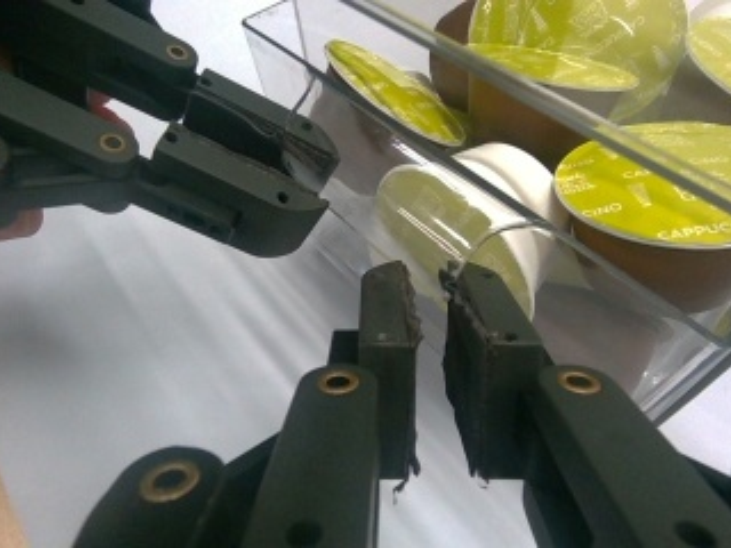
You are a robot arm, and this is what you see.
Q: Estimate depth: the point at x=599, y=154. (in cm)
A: I'd say 10.0 centimetres.
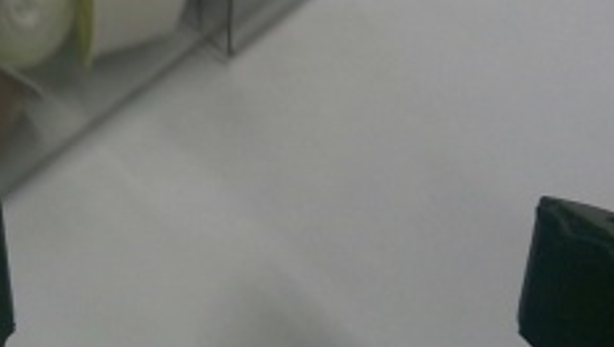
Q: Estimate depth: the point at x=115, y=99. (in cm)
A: I'd say 17.3 centimetres.
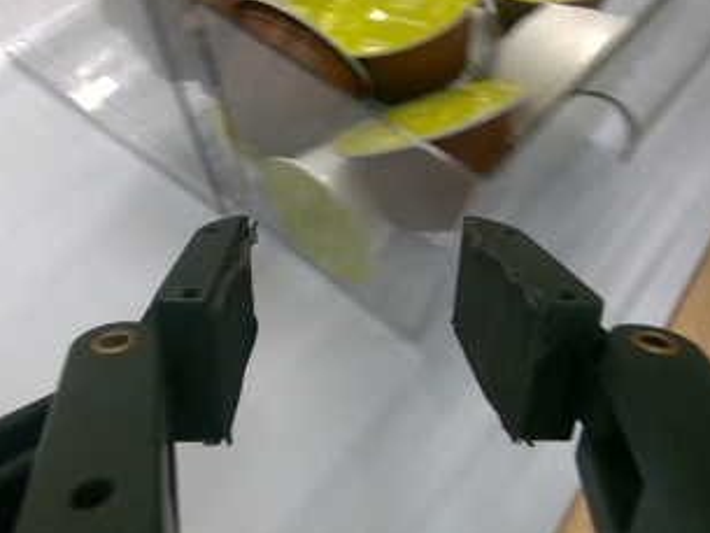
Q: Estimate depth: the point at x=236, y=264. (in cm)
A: I'd say 9.2 centimetres.
